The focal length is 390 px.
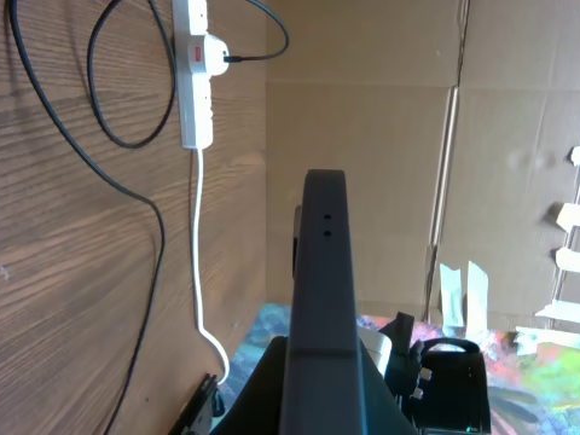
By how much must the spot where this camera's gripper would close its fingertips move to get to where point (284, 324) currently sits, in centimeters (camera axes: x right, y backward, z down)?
(-1.7, -105.2, 27.8)

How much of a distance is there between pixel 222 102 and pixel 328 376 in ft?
2.24

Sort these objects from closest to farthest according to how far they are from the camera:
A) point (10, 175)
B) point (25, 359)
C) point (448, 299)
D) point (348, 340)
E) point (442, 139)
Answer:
point (348, 340)
point (10, 175)
point (25, 359)
point (442, 139)
point (448, 299)

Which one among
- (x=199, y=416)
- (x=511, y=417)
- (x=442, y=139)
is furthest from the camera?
(x=511, y=417)

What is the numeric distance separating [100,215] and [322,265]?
0.38 metres

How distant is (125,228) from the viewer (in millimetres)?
452

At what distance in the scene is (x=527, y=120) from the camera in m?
0.85

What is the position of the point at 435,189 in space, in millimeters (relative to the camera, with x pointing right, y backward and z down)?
(352, -934, -69)

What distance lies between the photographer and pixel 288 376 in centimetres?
6.7

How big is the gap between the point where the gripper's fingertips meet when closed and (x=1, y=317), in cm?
31.1

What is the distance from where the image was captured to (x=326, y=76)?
0.91 meters

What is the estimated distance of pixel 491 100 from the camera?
85.0 centimetres

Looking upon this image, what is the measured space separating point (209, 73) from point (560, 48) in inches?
29.11

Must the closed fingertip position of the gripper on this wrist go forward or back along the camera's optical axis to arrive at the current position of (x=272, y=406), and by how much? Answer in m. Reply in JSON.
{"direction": "back", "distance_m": 0.028}

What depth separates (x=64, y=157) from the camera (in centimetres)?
35.7

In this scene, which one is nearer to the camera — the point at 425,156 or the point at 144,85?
the point at 144,85

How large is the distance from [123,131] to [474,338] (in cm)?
100.1

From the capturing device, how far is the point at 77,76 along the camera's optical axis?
36.5 centimetres

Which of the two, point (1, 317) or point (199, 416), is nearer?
point (1, 317)

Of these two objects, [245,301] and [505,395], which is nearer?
[245,301]

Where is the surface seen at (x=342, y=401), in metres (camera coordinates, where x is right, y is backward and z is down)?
(0.009, -0.063, 0.030)

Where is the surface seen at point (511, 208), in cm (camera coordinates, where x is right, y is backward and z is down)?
(52.9, -91.3, -2.2)

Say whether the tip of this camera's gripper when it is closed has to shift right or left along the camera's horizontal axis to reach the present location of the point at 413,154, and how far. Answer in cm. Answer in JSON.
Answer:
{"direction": "right", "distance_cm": 29.1}

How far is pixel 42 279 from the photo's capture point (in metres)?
0.34

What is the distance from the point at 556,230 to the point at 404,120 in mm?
452

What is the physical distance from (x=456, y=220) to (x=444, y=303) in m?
0.23

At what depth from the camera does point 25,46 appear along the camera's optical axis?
12.27 inches
